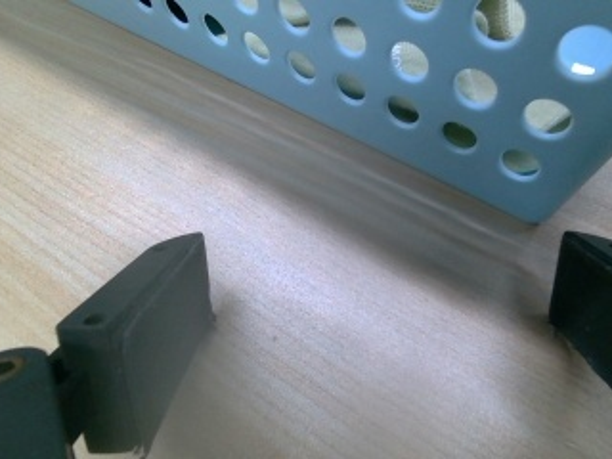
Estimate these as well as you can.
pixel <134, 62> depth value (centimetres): 15.0
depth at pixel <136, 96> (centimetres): 14.2
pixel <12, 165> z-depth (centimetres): 13.2
